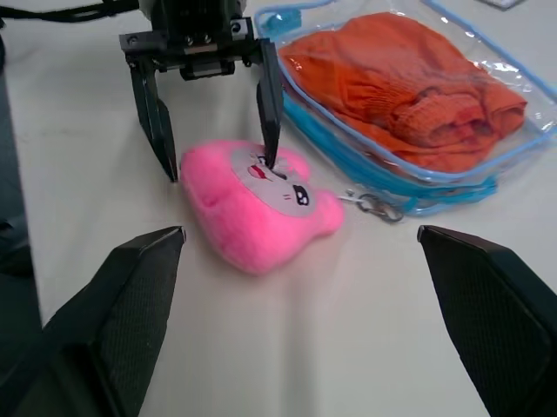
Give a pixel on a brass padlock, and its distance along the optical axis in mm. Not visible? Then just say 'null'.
null
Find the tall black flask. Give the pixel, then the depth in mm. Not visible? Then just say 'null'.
null
